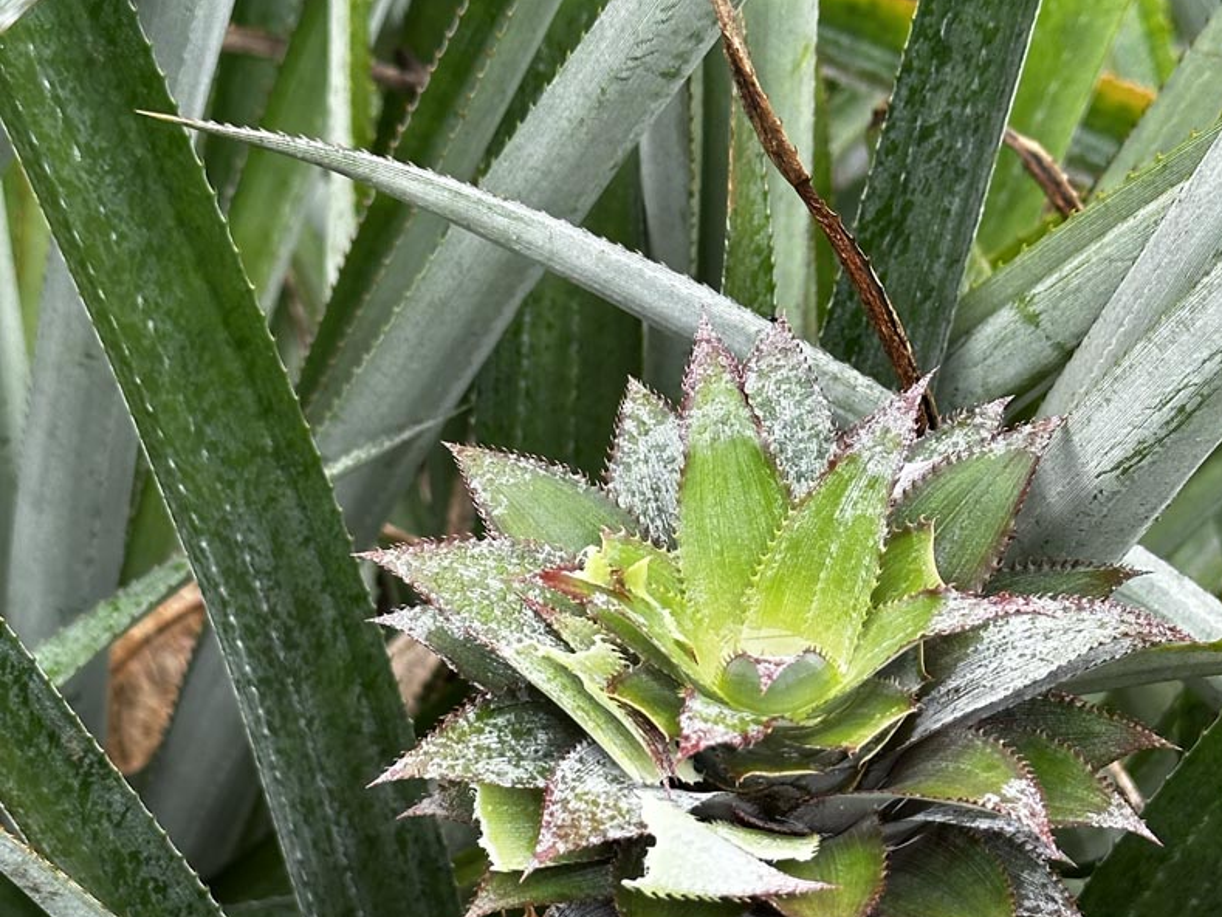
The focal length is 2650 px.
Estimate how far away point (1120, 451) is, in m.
0.500
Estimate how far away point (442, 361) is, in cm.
63.6
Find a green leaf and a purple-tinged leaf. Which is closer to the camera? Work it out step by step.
Green leaf: at (566, 261), depth ≈ 53.5 cm
Purple-tinged leaf: at (1029, 655), depth ≈ 48.3 cm
Compare the depths: 48.3 < 53.5
Answer: purple-tinged leaf
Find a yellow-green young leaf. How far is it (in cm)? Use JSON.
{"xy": [724, 493], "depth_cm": 50.5}
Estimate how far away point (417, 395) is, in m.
0.645
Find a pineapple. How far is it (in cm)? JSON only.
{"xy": [747, 903], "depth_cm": 49.4}
